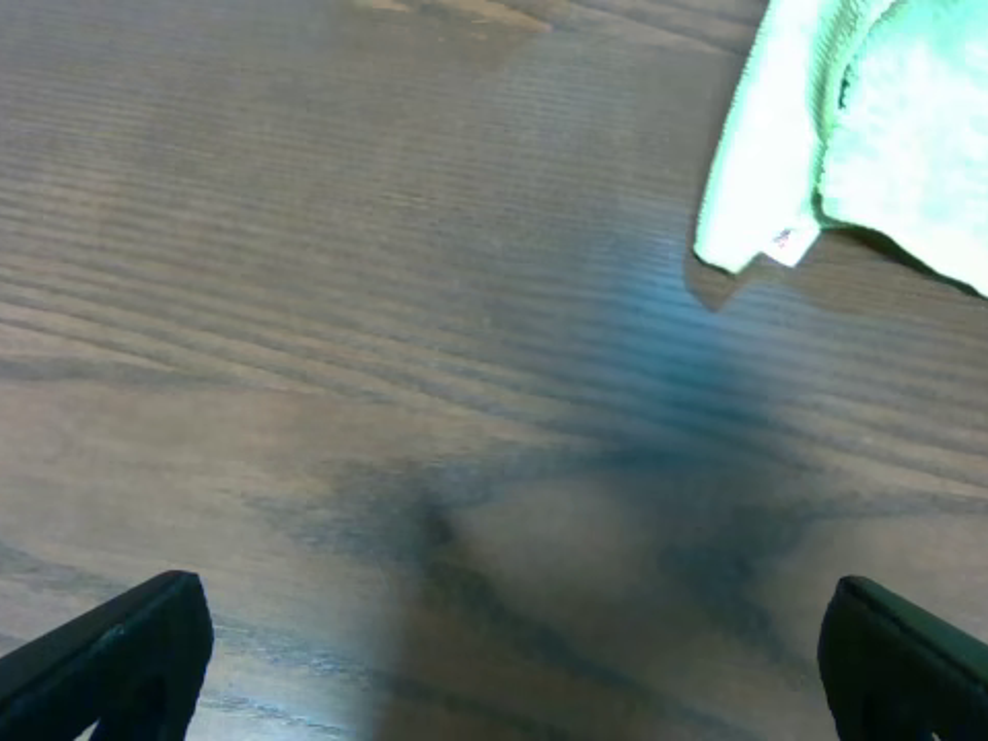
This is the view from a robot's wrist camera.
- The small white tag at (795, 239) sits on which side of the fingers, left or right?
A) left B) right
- B) right
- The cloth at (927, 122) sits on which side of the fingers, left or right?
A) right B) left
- A) right
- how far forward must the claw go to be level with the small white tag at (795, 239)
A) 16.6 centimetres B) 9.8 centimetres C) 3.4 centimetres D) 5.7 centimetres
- A) 16.6 centimetres
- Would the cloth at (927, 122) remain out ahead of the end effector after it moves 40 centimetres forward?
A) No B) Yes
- A) No
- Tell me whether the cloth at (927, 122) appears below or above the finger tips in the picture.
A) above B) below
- A) above
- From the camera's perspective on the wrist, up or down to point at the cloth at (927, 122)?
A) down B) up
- B) up
